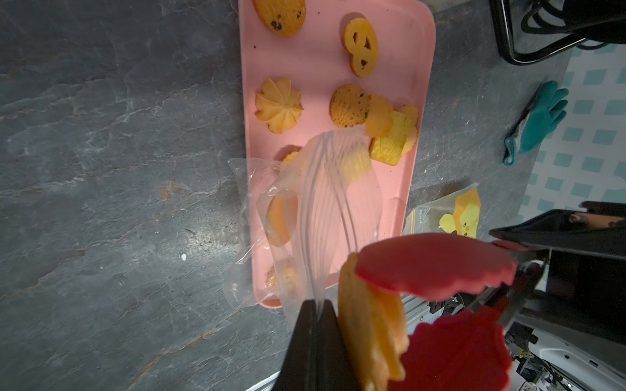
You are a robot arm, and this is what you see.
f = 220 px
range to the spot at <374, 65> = 0.223 metres
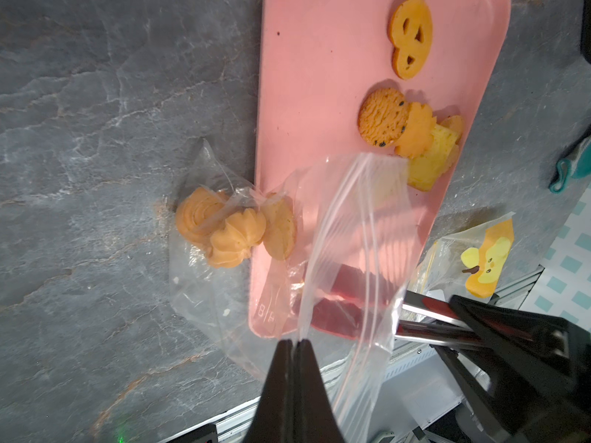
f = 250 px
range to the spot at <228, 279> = 0.216 metres
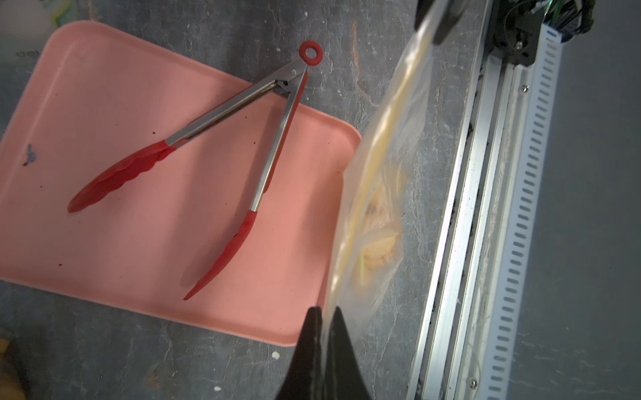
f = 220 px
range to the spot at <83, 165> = 0.204 metres
